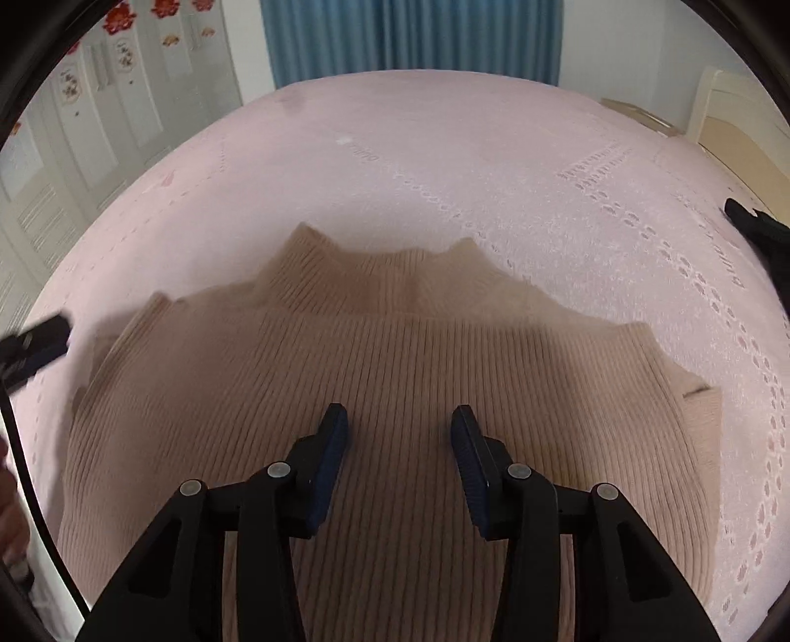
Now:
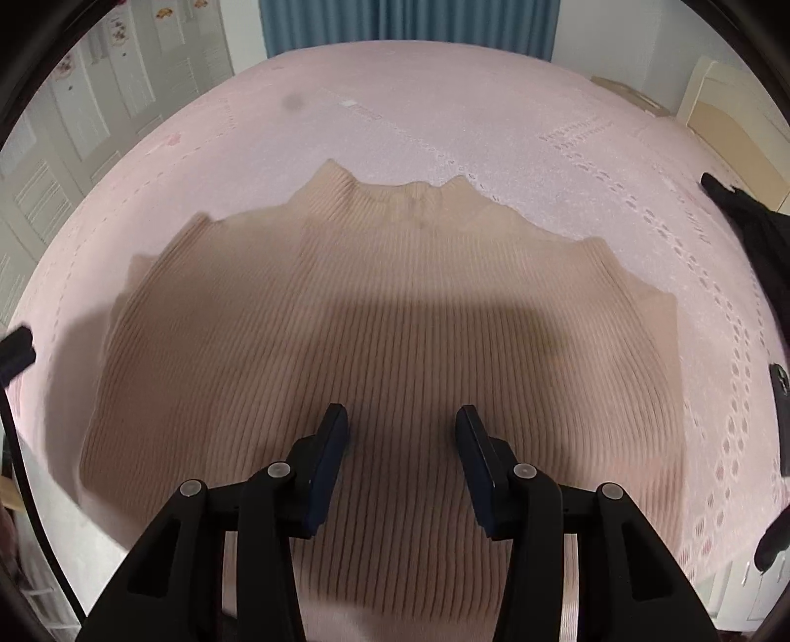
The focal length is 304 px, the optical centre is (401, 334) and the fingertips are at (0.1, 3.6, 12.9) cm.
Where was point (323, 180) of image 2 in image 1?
[298, 252]
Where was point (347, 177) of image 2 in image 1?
[327, 245]
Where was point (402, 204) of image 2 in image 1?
[393, 281]
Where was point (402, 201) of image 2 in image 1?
[394, 276]
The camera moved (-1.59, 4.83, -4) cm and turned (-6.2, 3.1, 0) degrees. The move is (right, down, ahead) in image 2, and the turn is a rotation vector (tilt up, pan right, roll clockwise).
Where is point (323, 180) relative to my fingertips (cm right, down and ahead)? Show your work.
Match in image 1: (298, 252)
Lens distortion: significant, but it mostly cancels in the depth
With the camera's turn undone = (298, 252) rotated by (6.2, -3.1, 0) degrees = (275, 213)
Shift in x = 275 − 323 = -48 px
Pixels from centre = 275 − 401 = -126 px
Depth = (focal length × move right − pixels from centre × move ahead) / shift = (304 × (-1.59) − (-126) × (-4)) / (-48) = (-483.36 − 504) / (-48) = -987.36 / (-48) = 20.6 cm
Right of the camera ≈ -6.0 cm
Down from the camera ≈ -11.8 cm
From the fingertips = (right, down, depth) − fingertips = (-6.0, -11.8, 20.6) − (0.1, 3.6, 12.9) = (-6.1, -15.4, 7.7) cm
Between the fingers? no
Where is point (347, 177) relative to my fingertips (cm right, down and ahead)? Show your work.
Match in image 1: (327, 245)
Lens distortion: significant, but it mostly cancels in the depth
With the camera's turn undone = (327, 245) rotated by (6.2, -3.1, 0) degrees = (306, 206)
Shift in x = 306 − 347 = -41 px
Pixels from centre = 306 − 401 = -95 px
Depth = (focal length × move right − pixels from centre × move ahead) / shift = (304 × (-1.59) − (-95) × (-4)) / (-41) = (-483.36 − 380) / (-41) = -863.36 / (-41) = 21.1 cm
Right of the camera ≈ -4.2 cm
Down from the camera ≈ -12.2 cm
From the fingertips = (right, down, depth) − fingertips = (-4.2, -12.2, 21.1) − (0.1, 3.6, 12.9) = (-4.3, -15.8, 8.2) cm
Between the fingers? no
